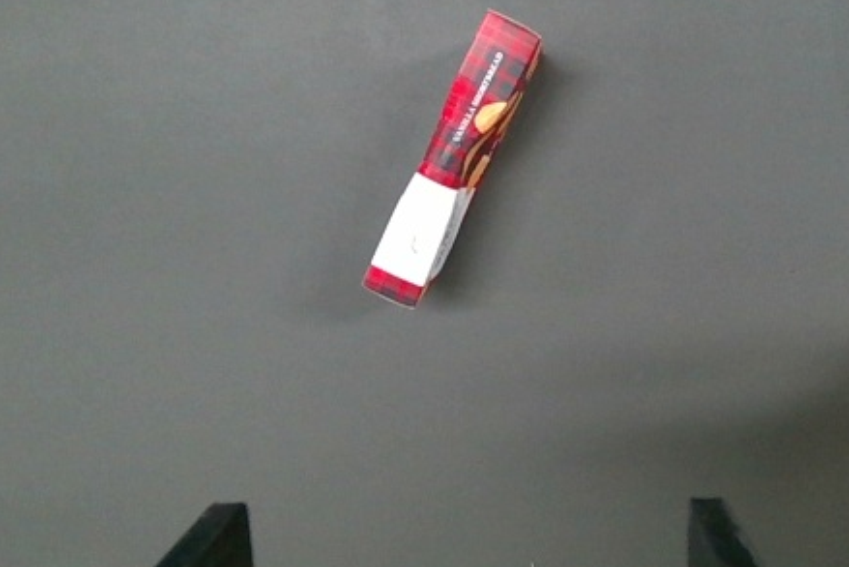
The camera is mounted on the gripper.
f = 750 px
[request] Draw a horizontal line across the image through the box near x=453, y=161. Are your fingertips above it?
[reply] no
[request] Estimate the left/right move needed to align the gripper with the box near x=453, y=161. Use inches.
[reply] left: 1.2
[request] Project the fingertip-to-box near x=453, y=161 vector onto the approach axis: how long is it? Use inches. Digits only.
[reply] 14.2
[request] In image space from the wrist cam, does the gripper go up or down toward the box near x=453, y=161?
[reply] up
